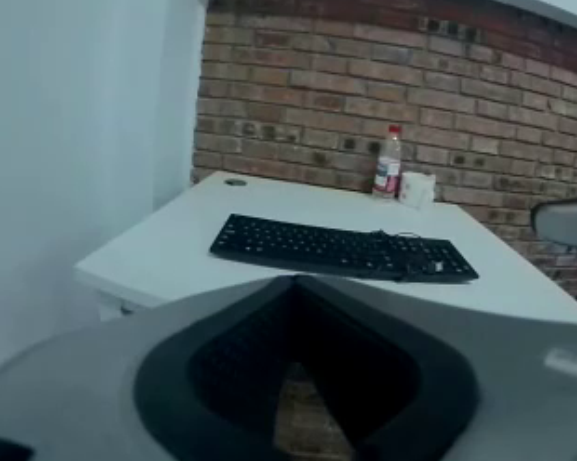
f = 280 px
**Question:** camera to the point at <162, 229> distance pls
Tell me briefly.
**Answer:** Roughly 19.5 inches from the viewpoint.

**Question:** Tell me if the point at <133, 71> is beyond 43 inches from the camera. (Y/N)
**Answer:** N

**Question:** what is distance of the point at <241, 237> to the camera
Tell me briefly.
**Answer:** The camera is 18.7 inches from the point at <241, 237>.

**Question:** how far is the point at <229, 39> from the point at <241, 237> in real life
Tell me briefly.
**Answer:** Roughly 25.2 inches.

**Question:** please estimate depth for the point at <229, 39>
Tell me briefly.
**Answer:** It's about 28.1 inches away.

**Question:** At what distance from the camera does the point at <348, 60> appear? Tell me briefly.
**Answer:** About 28.0 inches from the camera.

**Question:** Report the depth value at the point at <525, 2>. Tell me briefly.
**Answer:** 19.4 inches or so.

